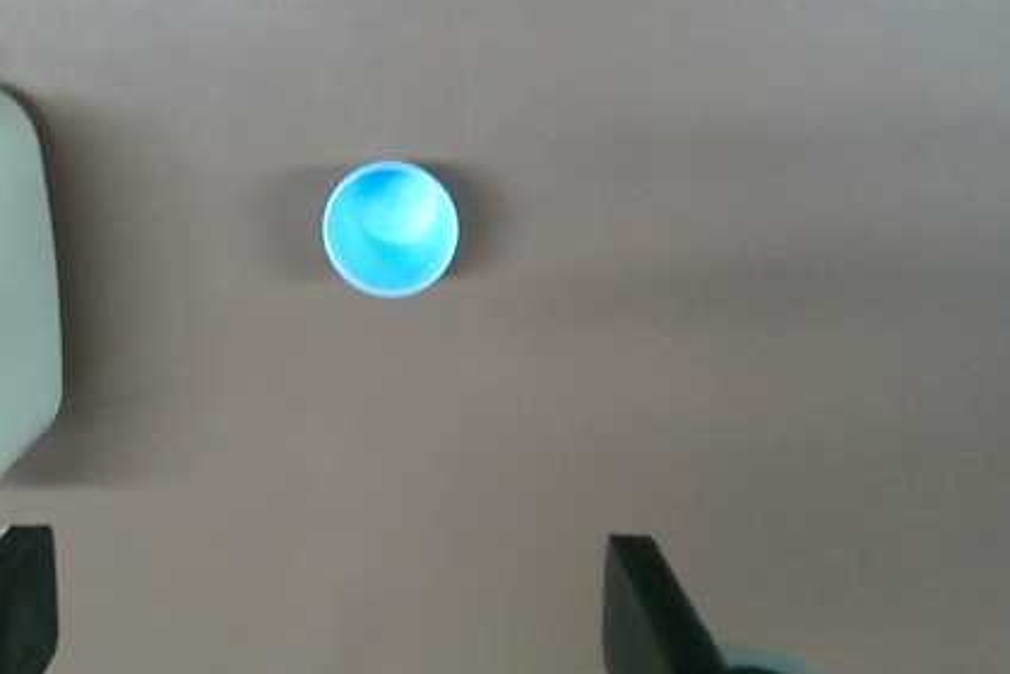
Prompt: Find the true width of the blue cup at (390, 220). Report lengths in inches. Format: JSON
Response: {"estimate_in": 3.3}

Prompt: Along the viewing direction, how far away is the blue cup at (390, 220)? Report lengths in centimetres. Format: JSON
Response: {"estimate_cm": 60.5}

